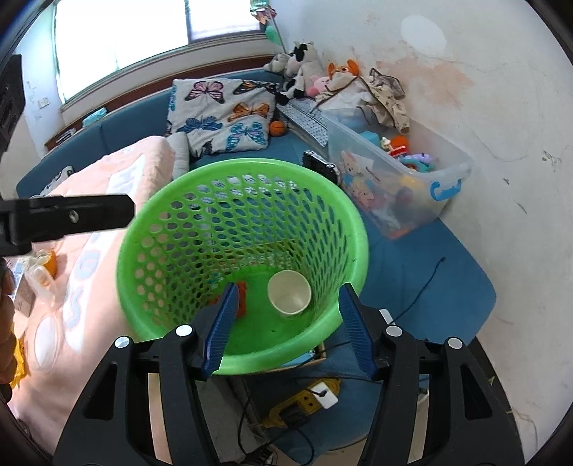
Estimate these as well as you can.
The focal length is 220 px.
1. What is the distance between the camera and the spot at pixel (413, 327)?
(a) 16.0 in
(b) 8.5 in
a
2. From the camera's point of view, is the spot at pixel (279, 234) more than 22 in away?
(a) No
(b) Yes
a
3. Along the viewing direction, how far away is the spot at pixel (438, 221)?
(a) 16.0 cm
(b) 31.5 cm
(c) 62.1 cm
c
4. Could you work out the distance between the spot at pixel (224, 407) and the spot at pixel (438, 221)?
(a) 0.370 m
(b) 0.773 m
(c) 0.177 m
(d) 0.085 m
b
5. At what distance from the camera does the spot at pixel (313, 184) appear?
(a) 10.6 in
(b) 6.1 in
a
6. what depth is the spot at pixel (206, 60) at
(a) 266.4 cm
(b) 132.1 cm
b
